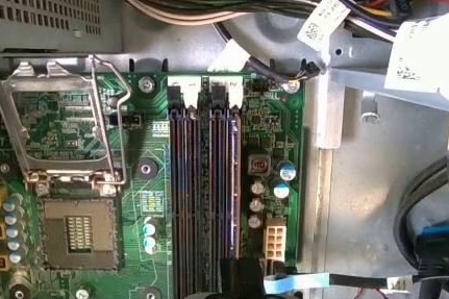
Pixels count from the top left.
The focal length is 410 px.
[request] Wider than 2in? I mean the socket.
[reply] no
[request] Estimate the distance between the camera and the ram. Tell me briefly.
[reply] About 8.1in.
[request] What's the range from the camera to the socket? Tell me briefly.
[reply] Around 8.8in.
